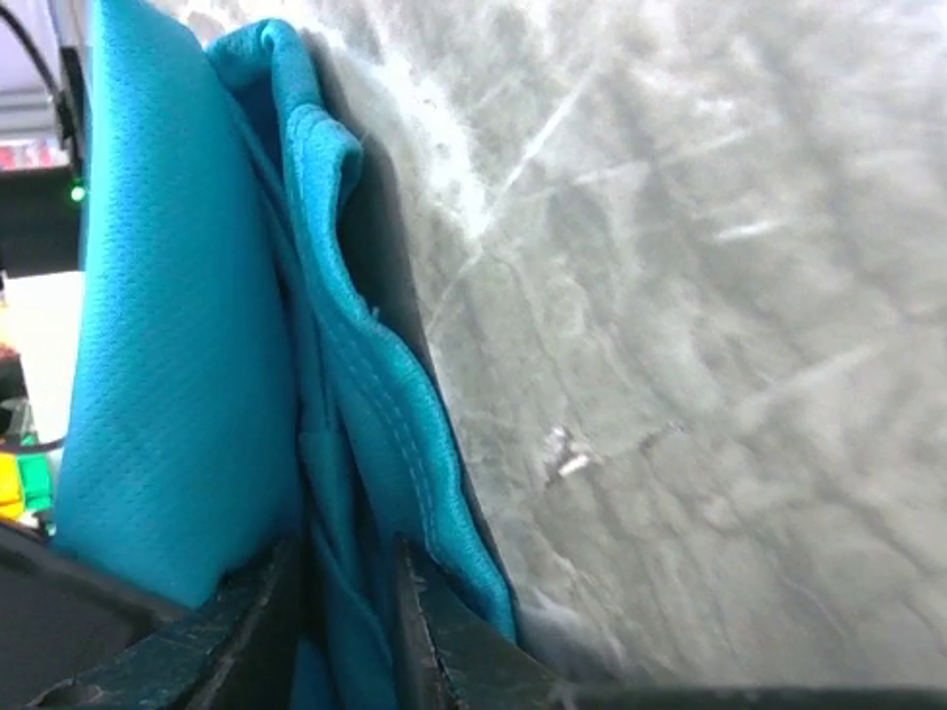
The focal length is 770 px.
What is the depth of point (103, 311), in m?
0.116
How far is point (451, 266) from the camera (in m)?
0.113
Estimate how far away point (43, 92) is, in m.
0.687
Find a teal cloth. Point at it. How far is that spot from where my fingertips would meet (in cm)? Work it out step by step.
Where the fingertips would meet: at (344, 556), depth: about 14.9 cm
Teal cloth: at (251, 408), depth: about 12.6 cm
Ahead = object depth - fingertip depth = 12.6 - 14.9 = -2.3 cm
Right of the fingertips: about -1.5 cm
Down from the fingertips: about -2.7 cm
Straight-line distance = sqrt(ahead^2 + right^2 + down^2) = sqrt((-2.3)^2 + (-1.5)^2 + (-2.7)^2) = 3.9 cm
